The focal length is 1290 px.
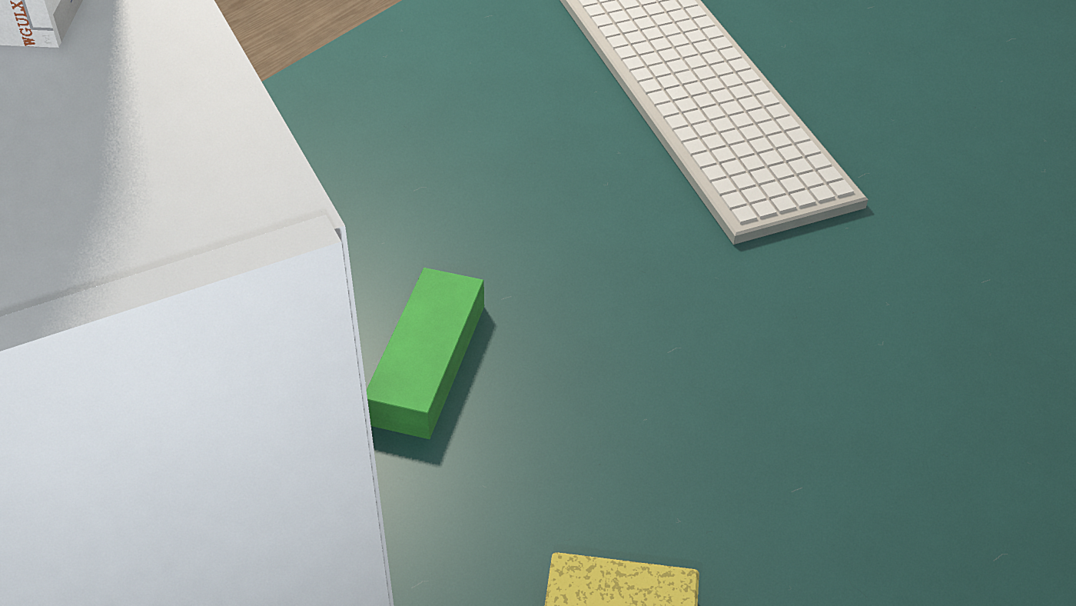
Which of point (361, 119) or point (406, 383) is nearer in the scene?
point (406, 383)

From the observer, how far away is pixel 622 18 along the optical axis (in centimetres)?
129.2

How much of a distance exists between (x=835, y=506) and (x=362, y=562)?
0.51m

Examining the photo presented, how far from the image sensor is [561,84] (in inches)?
48.92

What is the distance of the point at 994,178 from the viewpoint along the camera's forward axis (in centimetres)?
115.8

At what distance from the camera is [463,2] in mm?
1336

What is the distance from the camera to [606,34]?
1.27 m

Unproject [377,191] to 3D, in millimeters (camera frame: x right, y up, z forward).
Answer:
(-141, 98, 1134)

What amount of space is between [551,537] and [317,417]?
0.50 meters

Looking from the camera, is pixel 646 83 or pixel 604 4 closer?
pixel 646 83

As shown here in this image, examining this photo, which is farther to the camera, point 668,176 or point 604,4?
point 604,4

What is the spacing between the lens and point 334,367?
404 mm

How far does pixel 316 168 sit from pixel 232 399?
784 mm

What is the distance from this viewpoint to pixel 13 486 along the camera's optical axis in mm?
373

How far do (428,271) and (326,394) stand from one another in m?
0.61

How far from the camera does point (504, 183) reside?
3.751 ft

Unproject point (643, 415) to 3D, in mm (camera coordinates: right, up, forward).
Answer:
(79, -84, 966)

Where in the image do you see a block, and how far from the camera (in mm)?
(425, 353), 963 mm
